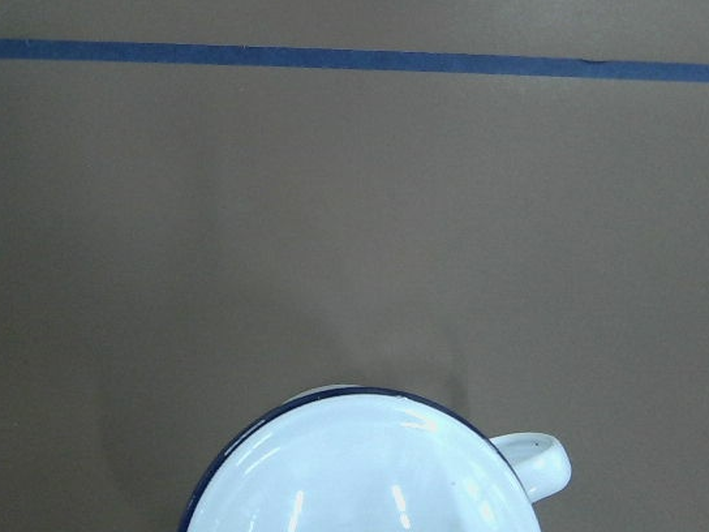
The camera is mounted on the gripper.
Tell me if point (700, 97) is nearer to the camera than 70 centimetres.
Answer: yes
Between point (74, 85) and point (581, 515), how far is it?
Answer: Looks like 315 millimetres.
